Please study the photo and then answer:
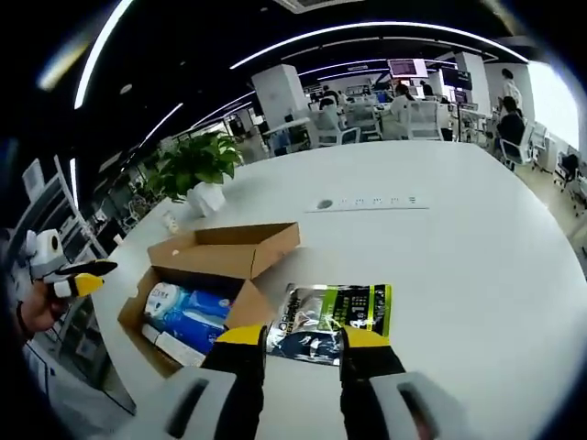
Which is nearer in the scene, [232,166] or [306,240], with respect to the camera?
[306,240]

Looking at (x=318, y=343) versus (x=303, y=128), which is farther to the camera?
(x=303, y=128)

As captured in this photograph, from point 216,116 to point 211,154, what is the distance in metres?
6.064

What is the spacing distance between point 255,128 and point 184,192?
17.685ft

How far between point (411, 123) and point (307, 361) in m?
2.588

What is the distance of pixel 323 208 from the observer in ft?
1.498

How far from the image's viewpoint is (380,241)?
0.321 meters

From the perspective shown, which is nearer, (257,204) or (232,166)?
(257,204)

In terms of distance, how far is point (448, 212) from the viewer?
0.317 meters

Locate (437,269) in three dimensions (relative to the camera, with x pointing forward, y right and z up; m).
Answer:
(0.236, 0.203, -0.051)

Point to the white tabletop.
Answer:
(478, 265)

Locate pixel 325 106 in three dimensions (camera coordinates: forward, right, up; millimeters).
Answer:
(2256, 324, 1813)

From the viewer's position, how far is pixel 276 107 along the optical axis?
4.334 m

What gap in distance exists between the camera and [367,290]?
25.4cm

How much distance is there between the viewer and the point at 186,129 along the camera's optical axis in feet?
16.004

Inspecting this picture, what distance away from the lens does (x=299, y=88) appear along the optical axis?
4.299 meters

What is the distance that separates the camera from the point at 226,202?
0.712 metres

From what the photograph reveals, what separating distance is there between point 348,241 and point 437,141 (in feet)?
2.580
